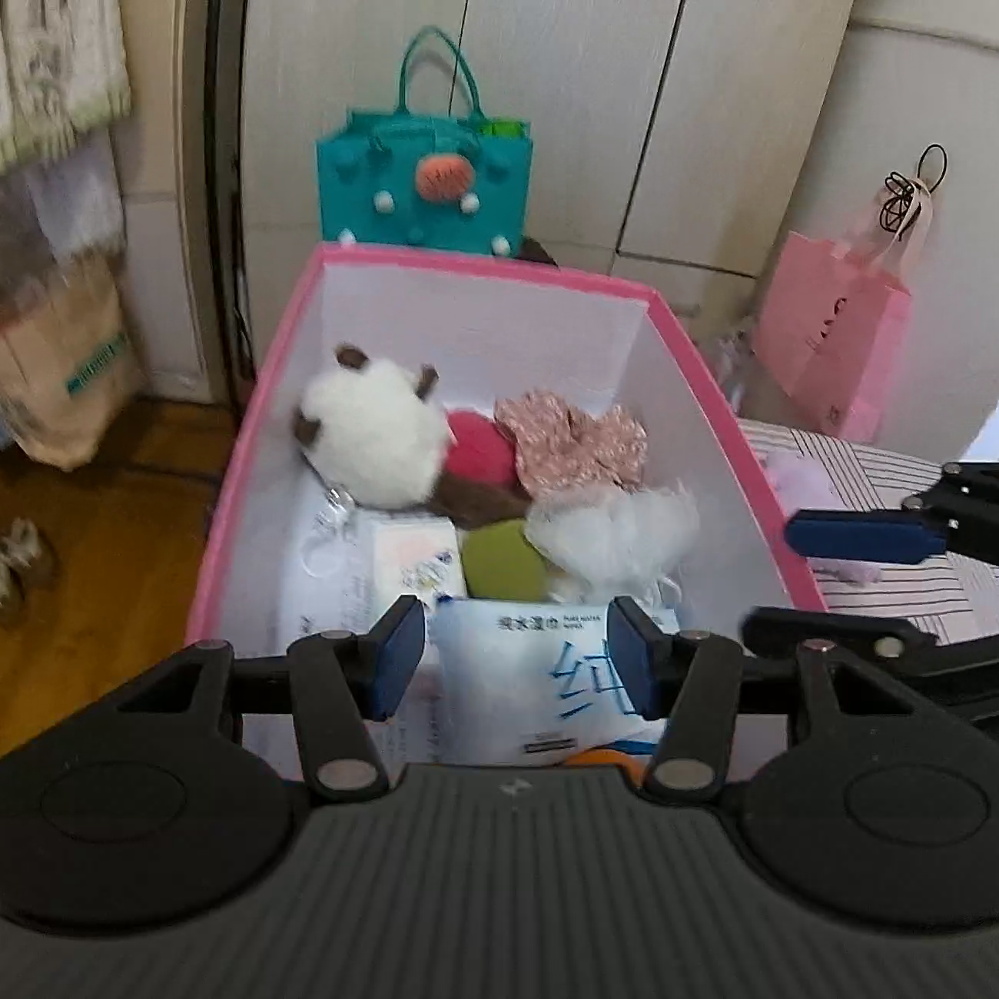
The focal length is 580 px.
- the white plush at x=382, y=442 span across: 7 cm
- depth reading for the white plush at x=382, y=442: 27 cm
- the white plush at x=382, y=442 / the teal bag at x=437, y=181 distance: 56 cm
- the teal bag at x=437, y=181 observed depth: 69 cm
